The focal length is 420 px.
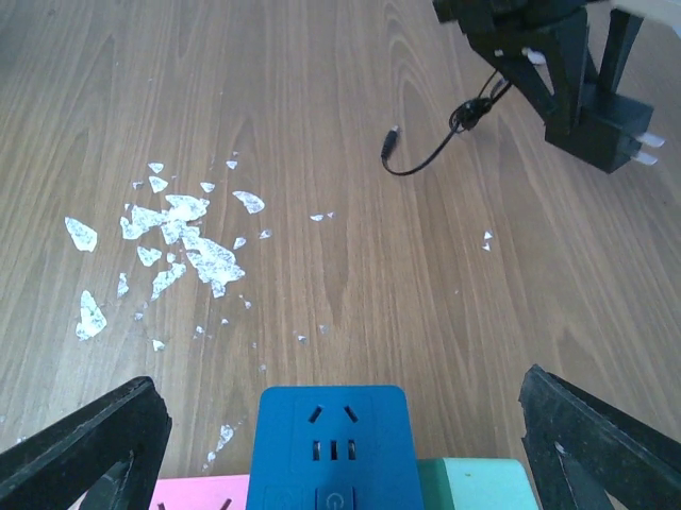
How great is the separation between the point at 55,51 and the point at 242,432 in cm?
39.1

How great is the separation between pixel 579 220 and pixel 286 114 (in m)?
0.248

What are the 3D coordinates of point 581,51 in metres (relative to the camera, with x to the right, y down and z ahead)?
(0.119, -0.102, 0.205)

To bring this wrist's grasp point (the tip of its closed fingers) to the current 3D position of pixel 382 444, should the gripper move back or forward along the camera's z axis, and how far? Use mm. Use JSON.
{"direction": "forward", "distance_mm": 56}

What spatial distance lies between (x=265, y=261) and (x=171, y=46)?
0.256 meters

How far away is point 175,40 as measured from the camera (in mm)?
397

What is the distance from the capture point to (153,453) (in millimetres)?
89

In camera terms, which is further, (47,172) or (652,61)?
(652,61)

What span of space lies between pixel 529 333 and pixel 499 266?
5.0 cm

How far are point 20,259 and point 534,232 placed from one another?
36.2 centimetres

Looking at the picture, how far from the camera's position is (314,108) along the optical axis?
1.174ft

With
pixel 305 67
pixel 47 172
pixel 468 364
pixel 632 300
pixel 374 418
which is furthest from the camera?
pixel 305 67

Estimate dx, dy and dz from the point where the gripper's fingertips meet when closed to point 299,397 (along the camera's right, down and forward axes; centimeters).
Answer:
(-1.8, 2.4, 7.1)

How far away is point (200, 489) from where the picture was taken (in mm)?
186

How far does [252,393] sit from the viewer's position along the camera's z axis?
0.799 feet

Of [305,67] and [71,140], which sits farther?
[305,67]

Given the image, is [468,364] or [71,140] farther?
[71,140]

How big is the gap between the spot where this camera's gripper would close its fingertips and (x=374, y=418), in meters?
0.072

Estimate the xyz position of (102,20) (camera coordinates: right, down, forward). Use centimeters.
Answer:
(-23.8, -23.5, 40.9)

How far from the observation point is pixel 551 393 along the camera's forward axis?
81mm

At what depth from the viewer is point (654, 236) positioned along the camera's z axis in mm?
305

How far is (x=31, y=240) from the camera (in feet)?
0.947

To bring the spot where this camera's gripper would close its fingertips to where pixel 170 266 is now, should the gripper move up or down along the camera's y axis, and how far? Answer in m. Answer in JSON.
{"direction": "up", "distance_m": 0.026}

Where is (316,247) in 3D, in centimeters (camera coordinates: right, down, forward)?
(-1.8, -0.7, 29.2)

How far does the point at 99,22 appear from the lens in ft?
1.335

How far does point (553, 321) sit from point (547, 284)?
2.7 cm

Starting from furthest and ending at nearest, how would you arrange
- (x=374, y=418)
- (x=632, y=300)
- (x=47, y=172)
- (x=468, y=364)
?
(x=47, y=172) > (x=632, y=300) > (x=468, y=364) > (x=374, y=418)
